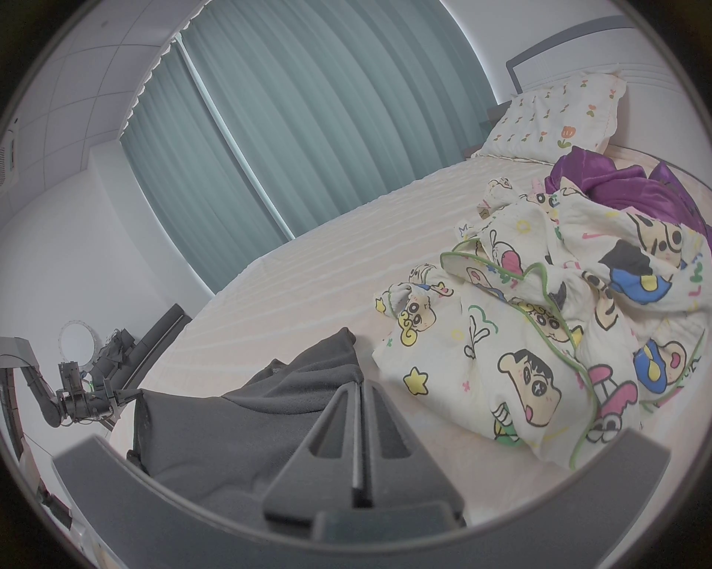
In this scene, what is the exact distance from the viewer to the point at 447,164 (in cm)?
109.2

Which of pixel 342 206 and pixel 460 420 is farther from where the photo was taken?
pixel 342 206

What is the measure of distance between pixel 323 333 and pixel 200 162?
194.0 cm

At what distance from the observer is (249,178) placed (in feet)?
4.181

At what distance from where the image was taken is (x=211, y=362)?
352mm

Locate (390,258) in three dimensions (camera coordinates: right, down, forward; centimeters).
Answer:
(6.1, -4.6, 33.6)

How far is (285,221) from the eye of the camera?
4.803ft

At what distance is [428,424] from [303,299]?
308 mm

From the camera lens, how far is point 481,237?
16.0cm

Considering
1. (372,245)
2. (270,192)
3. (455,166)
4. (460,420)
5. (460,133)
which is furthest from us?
(270,192)

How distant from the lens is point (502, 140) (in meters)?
0.538

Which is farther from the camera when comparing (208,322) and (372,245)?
(208,322)

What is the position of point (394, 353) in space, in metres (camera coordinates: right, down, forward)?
(0.034, 0.060, 0.160)

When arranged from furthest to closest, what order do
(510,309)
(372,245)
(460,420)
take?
(372,245) → (510,309) → (460,420)

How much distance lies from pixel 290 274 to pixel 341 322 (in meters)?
0.357

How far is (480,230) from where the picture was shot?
0.544 ft

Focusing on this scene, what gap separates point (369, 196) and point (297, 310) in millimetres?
1160

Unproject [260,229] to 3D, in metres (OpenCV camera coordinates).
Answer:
(-0.830, -0.477, 1.527)

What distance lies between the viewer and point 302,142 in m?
1.103

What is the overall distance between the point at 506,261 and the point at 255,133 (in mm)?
1663

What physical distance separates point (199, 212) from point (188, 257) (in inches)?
27.67

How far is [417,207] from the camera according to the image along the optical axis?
1.666 ft

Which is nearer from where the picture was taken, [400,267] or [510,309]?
[510,309]
